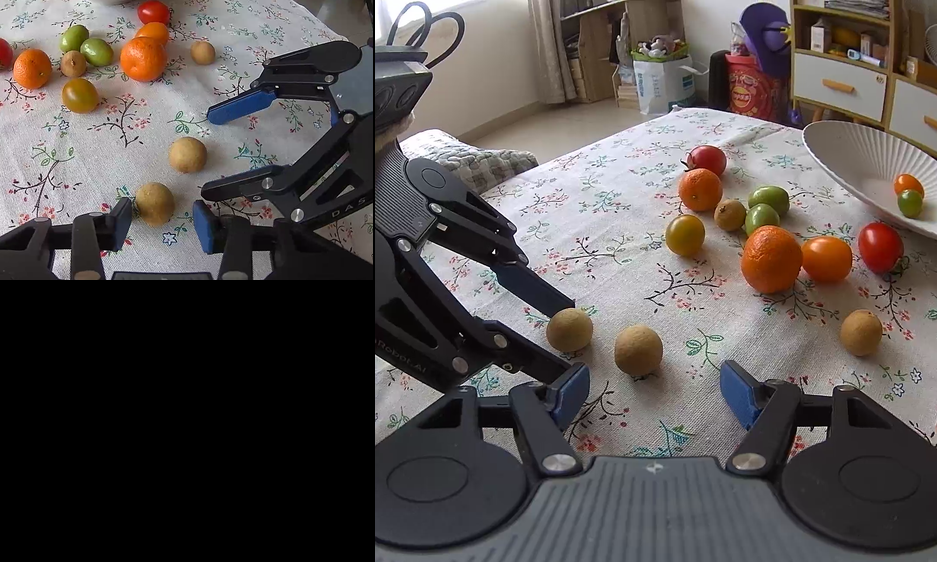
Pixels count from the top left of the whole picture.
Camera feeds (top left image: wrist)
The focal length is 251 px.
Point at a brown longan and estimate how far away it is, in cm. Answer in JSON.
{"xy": [154, 203], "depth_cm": 14.9}
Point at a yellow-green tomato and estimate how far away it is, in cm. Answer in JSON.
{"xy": [80, 95], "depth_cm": 18.5}
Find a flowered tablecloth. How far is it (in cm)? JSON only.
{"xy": [1, 152], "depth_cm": 17.2}
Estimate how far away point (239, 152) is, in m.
0.20
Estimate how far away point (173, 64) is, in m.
0.24
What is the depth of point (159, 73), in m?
0.21
